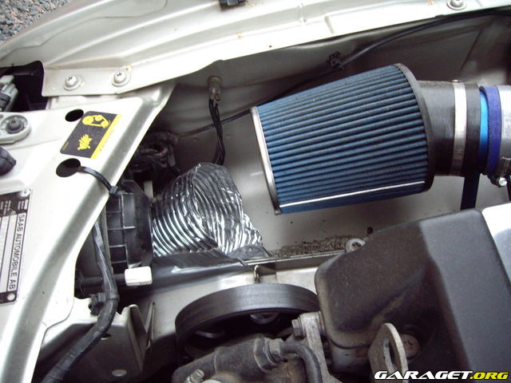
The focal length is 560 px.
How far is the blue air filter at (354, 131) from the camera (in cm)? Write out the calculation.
Opposite edges: (264, 164), (427, 127)
Actual size ≈ 17.0 cm
Size in the image = √((427 − 264)² + (164 − 127)²) = 167 px
Depth = focal length × actual size / size in the image = 560 × 17.0 / 167 = 57.0 cm
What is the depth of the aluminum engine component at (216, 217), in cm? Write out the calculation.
Opposite edges: (152, 237), (261, 237)
Actual size ≈ 12.2 cm
Size in the image = 261 − 152 = 109 px
Depth = focal length × actual size / size in the image = 560 × 12.2 / 109 = 62.7 cm
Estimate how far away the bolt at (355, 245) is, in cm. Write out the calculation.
Opposite edges: (345, 250), (364, 240)
Actual size ≈ 2.3 cm
Size in the image = √((364 − 345)² + (250 − 240)²) = 21 px
Depth = focal length × actual size / size in the image = 560 × 2.3 / 21 = 61.3 cm
